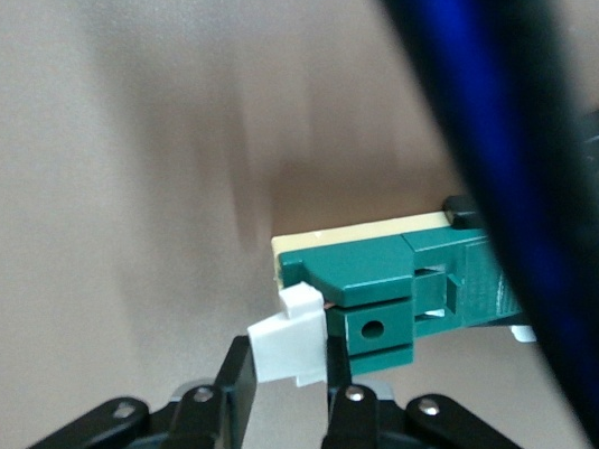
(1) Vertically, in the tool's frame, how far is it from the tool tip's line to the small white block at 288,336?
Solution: Moving 1.7 centimeters up aligns it.
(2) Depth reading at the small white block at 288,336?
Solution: 14.9 centimeters.
